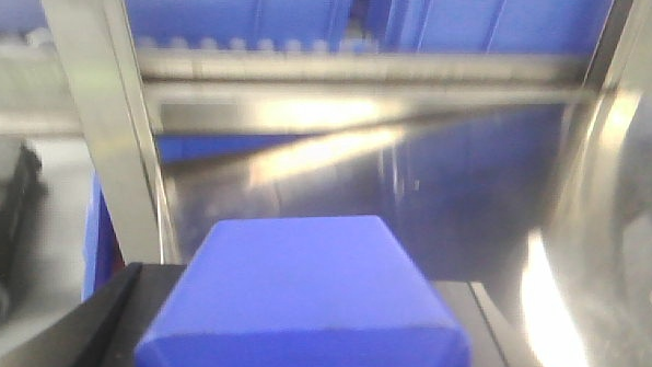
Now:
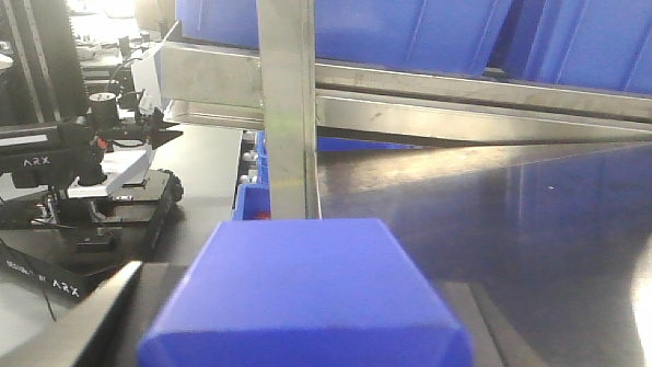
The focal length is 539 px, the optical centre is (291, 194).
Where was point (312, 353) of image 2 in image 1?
moved
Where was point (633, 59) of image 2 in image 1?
[495, 16]
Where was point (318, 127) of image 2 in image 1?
[155, 130]
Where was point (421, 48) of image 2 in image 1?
[270, 17]
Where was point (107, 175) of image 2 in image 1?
out of view
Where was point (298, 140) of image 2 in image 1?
[131, 148]
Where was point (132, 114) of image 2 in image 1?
out of view
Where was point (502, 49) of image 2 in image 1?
[360, 10]
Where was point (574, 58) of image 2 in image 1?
[435, 20]
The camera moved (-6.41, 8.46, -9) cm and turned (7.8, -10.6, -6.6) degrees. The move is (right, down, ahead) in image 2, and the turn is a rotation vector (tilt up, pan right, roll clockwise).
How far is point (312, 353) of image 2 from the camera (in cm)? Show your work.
Match in image 1: it moved, so can't triangulate
Depth by eye ≈ 6.8 cm
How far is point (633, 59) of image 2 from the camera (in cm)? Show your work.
Match in image 1: (495, 16)
Lens distortion: small
Without the rotation = (495, 16) rotated by (-7.8, 10.6, 6.6) degrees = (626, 113)
Parallax in y = 113 - 59 = 54 px
Pixels from centre = 113 - 194 = -81 px
Depth = (focal length · move down - pixels from centre · move ahead) / parallax = (539 · 8.46 - (-81) · (-9)) / 54 = (4559.94 - 729) / 54 = 3830.94 / 54 = 70.9 cm
